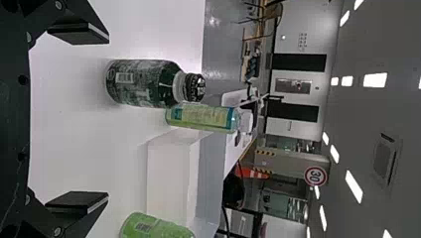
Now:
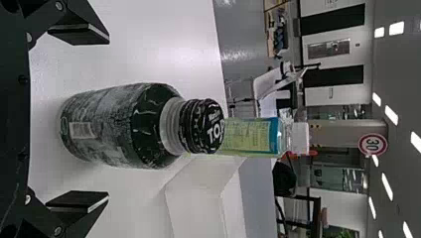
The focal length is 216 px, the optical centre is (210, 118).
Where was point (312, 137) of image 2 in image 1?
[266, 163]
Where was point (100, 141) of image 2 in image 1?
[135, 85]
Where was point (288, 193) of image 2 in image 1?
[236, 205]
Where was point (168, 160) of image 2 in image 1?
[172, 103]
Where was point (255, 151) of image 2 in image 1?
[216, 126]
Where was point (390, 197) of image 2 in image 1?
[324, 228]
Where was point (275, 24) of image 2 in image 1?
[250, 53]
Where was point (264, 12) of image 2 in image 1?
[243, 41]
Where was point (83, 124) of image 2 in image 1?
[127, 74]
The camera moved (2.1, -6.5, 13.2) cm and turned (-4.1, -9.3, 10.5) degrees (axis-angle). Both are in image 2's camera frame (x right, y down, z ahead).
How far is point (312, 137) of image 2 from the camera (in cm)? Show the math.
Match in image 1: (266, 163)
Lens distortion: small
Corrected for the turn = (266, 163) rotated by (4.1, 9.3, -10.5) degrees = (311, 135)
Disparity in y = 135 - 137 = -2 px, too small to triangulate
Depth ≈ 749.5 cm
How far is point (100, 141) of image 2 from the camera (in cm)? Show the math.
Match in image 1: (135, 85)
Lens distortion: small
Corrected for the turn = (135, 85) rotated by (4.1, 9.3, -10.5) degrees = (166, 82)
Disparity in x = 166 - 100 = 66 px
Pixels from centre = 166 - 210 = -44 px
Depth = (focal length × move right - pixels from centre × move ahead) / disparity = (216 × 2.1 - (-44) × 13.2) / 66 = (453.6 - (-580.8)) / 66 = 1034.4 / 66 = 15.7 cm
